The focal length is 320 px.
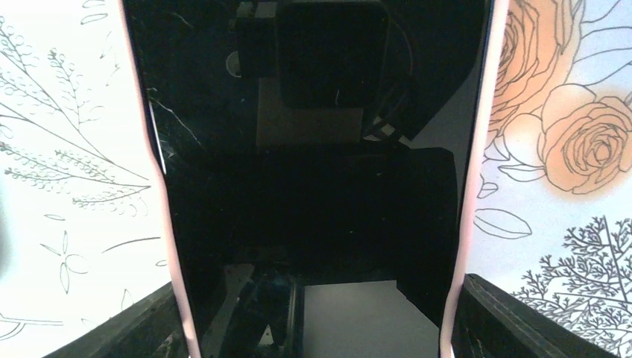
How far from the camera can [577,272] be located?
0.101 metres

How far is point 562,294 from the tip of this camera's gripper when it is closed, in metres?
0.079

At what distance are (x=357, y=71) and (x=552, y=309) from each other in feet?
0.340

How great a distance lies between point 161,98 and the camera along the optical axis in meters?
0.074

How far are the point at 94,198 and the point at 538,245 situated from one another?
0.128 metres

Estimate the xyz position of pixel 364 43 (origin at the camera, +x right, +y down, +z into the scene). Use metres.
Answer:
(0.010, -0.031, 0.071)

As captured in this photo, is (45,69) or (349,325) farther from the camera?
(349,325)

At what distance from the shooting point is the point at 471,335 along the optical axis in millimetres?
67

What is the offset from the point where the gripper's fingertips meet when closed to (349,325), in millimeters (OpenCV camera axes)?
(8, 9, 1)

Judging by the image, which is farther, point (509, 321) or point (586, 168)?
point (586, 168)

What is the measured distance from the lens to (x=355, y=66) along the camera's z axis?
0.072 meters

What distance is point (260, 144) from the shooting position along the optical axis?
7.7 cm

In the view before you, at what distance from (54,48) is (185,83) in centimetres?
2.9

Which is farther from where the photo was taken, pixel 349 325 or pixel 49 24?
pixel 349 325

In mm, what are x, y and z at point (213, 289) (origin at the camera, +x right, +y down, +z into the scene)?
(-29, 30, 88)

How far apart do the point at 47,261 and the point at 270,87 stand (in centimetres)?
8.1

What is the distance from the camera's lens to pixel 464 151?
8.1cm

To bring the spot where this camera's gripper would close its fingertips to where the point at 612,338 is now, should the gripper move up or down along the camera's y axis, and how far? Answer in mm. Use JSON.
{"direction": "down", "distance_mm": 22}

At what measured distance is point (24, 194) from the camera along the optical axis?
82mm

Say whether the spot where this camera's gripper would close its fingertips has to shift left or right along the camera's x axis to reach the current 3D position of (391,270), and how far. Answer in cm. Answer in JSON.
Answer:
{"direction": "right", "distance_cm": 1.9}

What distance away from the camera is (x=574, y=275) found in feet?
0.334

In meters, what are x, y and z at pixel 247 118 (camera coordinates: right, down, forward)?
(-0.016, -0.015, 0.075)

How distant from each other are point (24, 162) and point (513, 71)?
0.404 feet

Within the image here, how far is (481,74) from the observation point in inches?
2.97
